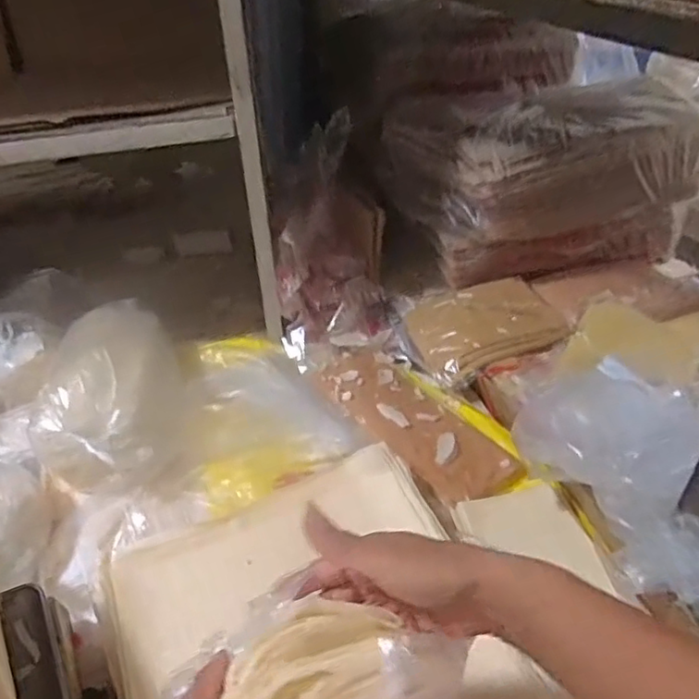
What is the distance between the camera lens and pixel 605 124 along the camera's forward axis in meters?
0.938

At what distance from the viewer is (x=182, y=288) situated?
3.905ft

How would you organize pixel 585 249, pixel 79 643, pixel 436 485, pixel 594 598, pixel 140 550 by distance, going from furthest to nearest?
pixel 585 249, pixel 436 485, pixel 140 550, pixel 79 643, pixel 594 598

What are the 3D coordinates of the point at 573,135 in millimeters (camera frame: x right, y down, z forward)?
(304, -288, 900)

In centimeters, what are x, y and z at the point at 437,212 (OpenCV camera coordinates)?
(13.1, -20.4, 97.5)

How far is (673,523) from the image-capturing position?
0.546 metres

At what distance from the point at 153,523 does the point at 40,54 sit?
2.667 feet

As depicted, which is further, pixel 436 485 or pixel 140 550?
pixel 436 485

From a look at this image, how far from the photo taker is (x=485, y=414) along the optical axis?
85.3 centimetres

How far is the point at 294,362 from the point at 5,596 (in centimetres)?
48.1

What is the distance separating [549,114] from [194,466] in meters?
0.759

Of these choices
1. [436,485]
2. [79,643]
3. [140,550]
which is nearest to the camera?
[79,643]

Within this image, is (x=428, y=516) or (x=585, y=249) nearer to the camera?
(x=428, y=516)

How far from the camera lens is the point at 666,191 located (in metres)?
1.033

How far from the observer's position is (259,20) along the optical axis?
1230mm

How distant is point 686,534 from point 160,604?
1.631ft

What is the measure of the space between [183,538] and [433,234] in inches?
23.96

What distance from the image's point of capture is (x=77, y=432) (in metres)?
0.684

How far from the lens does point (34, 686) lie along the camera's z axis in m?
0.447

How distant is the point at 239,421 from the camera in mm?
788

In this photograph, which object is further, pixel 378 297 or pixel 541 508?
pixel 378 297

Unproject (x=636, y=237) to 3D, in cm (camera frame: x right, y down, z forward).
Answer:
(46.2, -17.6, 105.2)

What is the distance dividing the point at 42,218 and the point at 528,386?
1.029 metres
